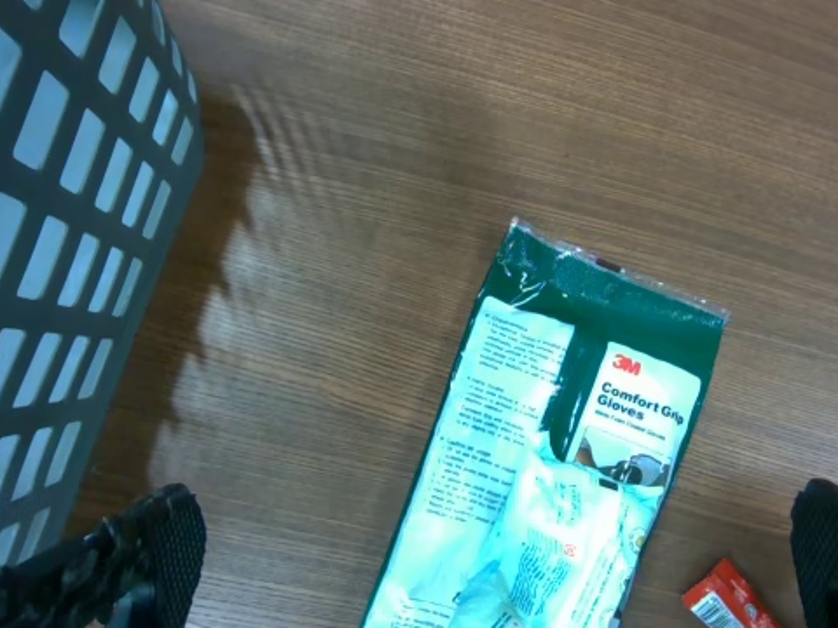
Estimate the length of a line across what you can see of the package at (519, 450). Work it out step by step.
Real size ≈ 12.6 cm
Endpoints: (437, 421), (663, 501)
Apparent size = √((663 - 437)² + (501 - 421)²) = 240 px
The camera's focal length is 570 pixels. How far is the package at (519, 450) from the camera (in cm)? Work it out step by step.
Depth = focal length · real size / apparent size = 570 · 12.6 / 240 = 29.9 cm
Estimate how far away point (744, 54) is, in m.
0.356
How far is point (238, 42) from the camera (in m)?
0.314
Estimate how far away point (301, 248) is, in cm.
30.4
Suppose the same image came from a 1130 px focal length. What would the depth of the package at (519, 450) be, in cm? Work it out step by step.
Depth = focal length · real size / apparent size = 1130 · 12.6 / 240 = 59.3 cm
